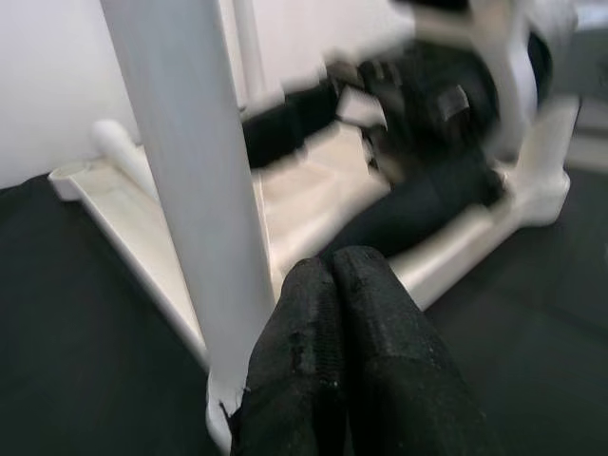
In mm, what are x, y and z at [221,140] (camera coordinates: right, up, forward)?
(-24, 24, 107)

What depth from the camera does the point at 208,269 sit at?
0.124 meters

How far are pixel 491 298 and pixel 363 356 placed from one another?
263mm

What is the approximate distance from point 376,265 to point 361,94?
92 mm

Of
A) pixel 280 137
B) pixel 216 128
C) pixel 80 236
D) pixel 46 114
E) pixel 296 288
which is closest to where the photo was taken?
pixel 296 288

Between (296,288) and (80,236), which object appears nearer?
(296,288)

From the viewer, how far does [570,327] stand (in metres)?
0.262

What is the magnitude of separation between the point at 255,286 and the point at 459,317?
198 mm

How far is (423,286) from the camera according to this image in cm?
28.6

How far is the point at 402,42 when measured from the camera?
15.0cm

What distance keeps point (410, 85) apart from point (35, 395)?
305 mm

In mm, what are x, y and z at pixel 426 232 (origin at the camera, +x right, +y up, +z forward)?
(38, -2, 124)

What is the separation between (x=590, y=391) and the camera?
8.85 inches

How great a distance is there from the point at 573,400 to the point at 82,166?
56.5 centimetres

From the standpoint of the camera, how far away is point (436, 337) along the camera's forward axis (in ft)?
0.213

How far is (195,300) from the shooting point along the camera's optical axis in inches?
5.36

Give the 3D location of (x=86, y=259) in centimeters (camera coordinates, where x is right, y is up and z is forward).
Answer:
(-21.9, -3.3, 37.9)

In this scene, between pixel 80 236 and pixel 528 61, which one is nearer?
pixel 528 61

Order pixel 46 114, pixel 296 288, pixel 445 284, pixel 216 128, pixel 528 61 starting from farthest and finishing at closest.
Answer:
pixel 46 114 > pixel 445 284 > pixel 528 61 > pixel 216 128 > pixel 296 288

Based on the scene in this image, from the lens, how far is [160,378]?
258 mm

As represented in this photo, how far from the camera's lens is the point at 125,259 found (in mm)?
363

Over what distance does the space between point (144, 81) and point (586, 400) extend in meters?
0.275

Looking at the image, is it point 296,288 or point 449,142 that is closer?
point 296,288
